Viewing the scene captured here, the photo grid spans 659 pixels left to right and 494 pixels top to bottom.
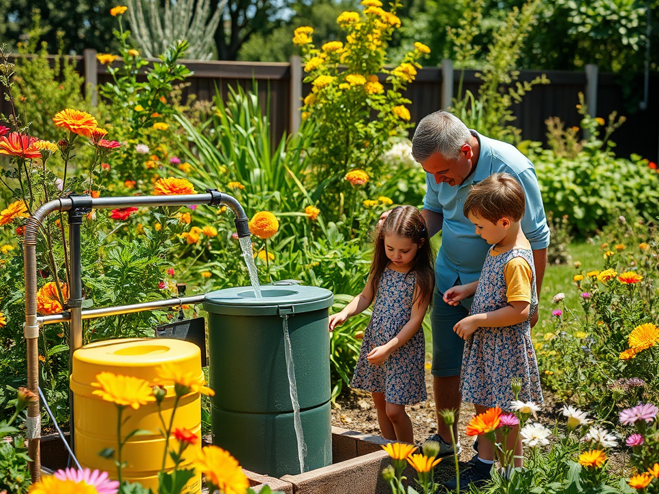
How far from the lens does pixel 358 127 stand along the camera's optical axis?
14.6ft

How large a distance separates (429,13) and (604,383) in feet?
60.8

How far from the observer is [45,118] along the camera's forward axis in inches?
281

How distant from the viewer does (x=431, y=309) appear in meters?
3.03

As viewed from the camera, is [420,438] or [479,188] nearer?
[479,188]

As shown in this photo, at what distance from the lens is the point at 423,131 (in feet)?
8.32

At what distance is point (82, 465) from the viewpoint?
1938 mm

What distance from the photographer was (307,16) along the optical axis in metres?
35.4

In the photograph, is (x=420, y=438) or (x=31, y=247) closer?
(x=31, y=247)

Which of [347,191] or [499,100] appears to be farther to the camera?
[499,100]

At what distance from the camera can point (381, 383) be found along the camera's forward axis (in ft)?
9.34

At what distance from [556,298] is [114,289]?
6.64 feet

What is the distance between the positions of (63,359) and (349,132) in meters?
2.45

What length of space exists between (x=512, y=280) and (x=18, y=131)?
186 centimetres

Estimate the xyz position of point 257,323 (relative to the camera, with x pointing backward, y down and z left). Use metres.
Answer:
(-2.29, 0.25, 0.23)

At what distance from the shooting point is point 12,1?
26.3 m

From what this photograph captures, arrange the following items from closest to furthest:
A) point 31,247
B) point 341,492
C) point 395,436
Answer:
point 31,247, point 341,492, point 395,436

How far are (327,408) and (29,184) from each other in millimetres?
1253

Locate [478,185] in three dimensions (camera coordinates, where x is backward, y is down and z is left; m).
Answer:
(-2.49, -0.21, -0.52)

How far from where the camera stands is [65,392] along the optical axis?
8.57 feet

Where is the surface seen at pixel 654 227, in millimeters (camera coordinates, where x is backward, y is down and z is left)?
(-4319, -115, -1961)

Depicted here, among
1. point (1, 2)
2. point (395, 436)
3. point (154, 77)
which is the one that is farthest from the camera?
point (1, 2)

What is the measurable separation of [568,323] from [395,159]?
7.69ft
